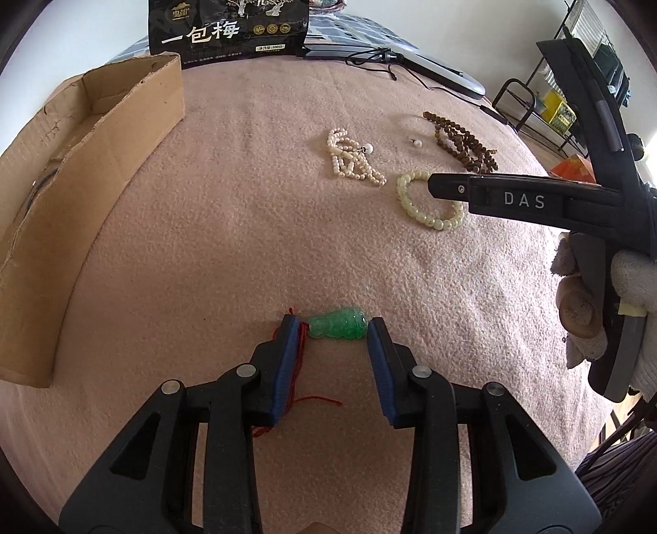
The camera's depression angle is 61 deg.
